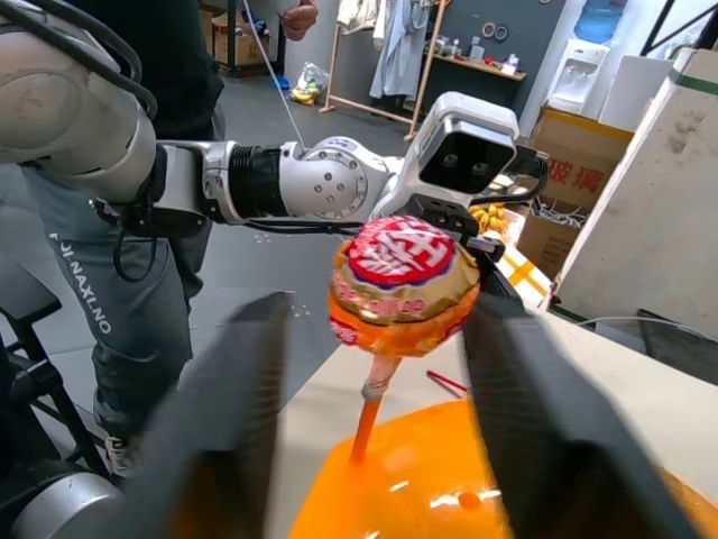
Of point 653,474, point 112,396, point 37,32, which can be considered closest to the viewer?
point 653,474

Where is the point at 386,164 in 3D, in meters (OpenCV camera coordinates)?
(0.025, -0.077, 0.330)

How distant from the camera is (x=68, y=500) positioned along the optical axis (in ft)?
0.97

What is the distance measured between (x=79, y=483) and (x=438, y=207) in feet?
1.02

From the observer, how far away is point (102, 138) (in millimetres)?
258

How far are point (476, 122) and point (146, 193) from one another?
0.767ft

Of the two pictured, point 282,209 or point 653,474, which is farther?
point 282,209

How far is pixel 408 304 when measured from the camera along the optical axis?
100 millimetres

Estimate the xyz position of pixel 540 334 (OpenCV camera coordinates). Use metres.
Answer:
(0.033, 0.012, 0.076)

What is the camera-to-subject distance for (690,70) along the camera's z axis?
2.724ft

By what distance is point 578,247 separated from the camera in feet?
3.38

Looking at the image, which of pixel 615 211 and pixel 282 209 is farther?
pixel 615 211

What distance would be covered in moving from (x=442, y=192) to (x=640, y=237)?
2.869ft

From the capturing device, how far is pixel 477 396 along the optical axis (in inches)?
3.35

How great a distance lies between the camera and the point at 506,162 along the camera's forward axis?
0.24 meters

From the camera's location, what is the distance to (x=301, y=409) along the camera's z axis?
0.38 m

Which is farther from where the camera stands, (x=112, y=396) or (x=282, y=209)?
(x=112, y=396)

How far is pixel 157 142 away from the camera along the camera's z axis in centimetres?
32.8

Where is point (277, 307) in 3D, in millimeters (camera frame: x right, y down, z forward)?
(-15, 8, 92)

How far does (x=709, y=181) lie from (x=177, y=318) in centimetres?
103.7

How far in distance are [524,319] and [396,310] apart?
0.098ft

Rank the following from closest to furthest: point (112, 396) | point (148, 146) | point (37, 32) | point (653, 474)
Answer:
1. point (653, 474)
2. point (37, 32)
3. point (148, 146)
4. point (112, 396)

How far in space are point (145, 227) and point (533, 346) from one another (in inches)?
12.98
